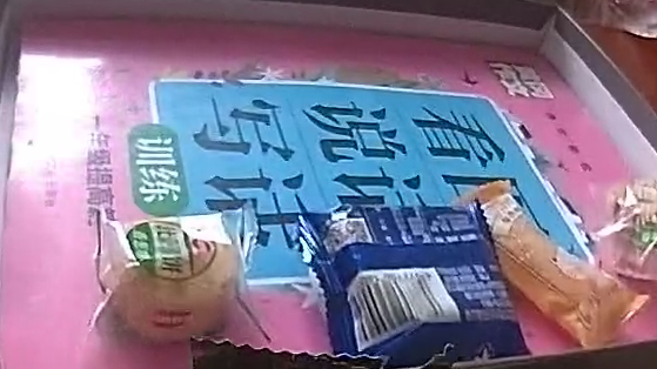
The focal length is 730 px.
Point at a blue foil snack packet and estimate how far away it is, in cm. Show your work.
Position in the image: (410, 283)
Edges: (321, 289), (502, 277)
Apparent size = sqrt((502 - 321)**2 + (289 - 277)**2) = 181 px
Actual size ~ 5.9 cm
Depth = focal length * actual size / apparent size = 730 * 5.9 / 181 = 23.8 cm
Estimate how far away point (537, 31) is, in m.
0.396
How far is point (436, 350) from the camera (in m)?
0.210
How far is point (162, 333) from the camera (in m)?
0.204
